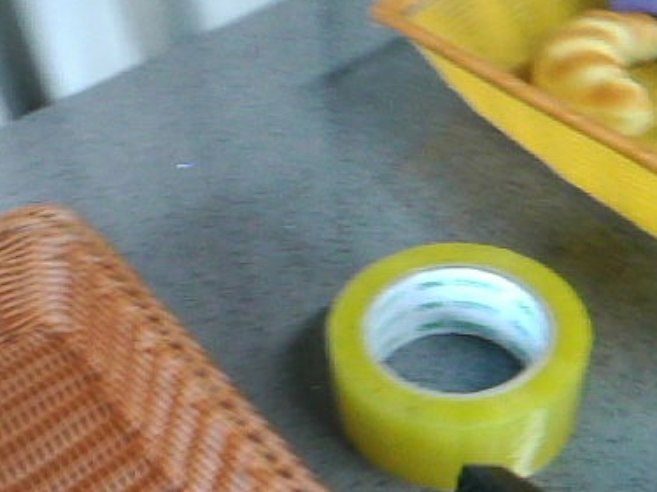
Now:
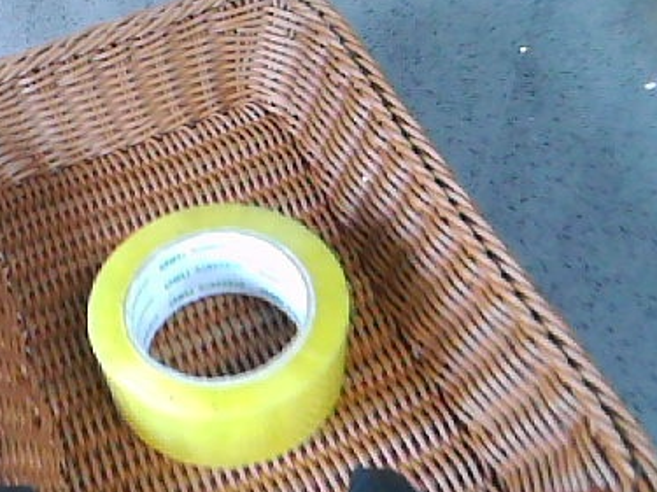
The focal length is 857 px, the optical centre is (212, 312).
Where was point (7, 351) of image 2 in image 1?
out of view
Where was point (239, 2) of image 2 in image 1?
[2, 237]
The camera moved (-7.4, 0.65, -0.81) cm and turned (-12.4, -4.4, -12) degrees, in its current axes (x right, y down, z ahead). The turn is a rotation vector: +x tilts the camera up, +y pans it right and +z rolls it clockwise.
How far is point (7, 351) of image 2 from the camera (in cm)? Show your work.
In image 1: out of view, so can't triangulate
Estimated depth ≈ 40.5 cm
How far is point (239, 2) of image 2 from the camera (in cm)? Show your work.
In image 1: (2, 237)
Lens distortion: small
With the camera's turn undone = (2, 237) rotated by (12.4, 4.4, 12) degrees = (102, 10)
Shift in x = 102 - 239 = -137 px
Pixels from centre = 102 - 212 = -110 px
Depth = (focal length * move right - pixels from centre * move ahead) / shift = (857 * (-7.4) - (-110) * (-0.81)) / (-137) = (-6341.8 - 89.1) / (-137) = -6430.9 / (-137) = 46.9 cm
